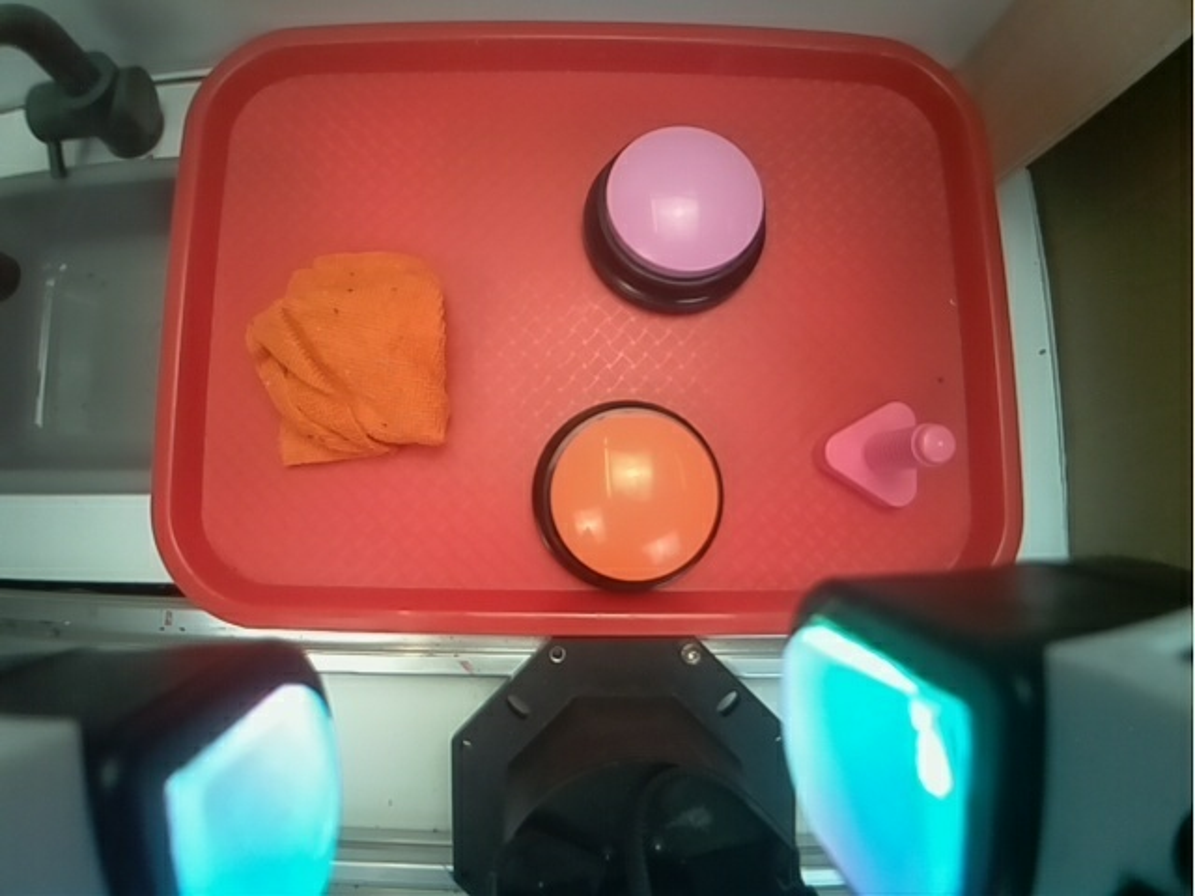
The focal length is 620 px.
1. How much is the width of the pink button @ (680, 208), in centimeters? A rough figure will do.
approximately 7cm
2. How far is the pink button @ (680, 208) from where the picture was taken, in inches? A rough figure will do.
approximately 11in
